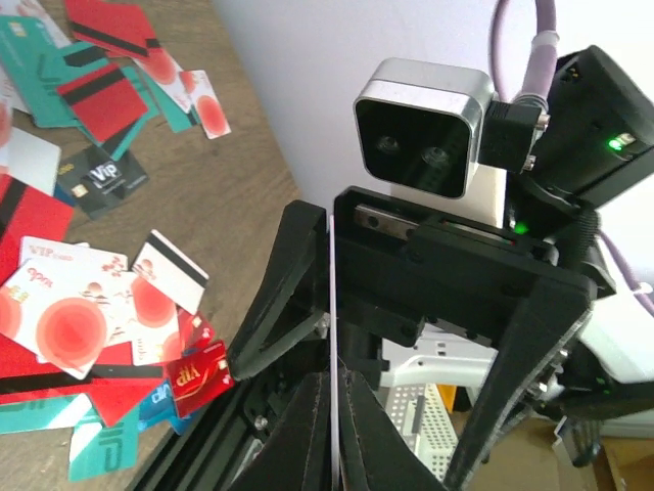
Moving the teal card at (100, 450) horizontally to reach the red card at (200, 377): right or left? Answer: Right
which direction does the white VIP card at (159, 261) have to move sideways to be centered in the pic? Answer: Right
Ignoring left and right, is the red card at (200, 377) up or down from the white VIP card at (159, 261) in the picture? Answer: Down
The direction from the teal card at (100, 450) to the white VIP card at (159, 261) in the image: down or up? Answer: Up
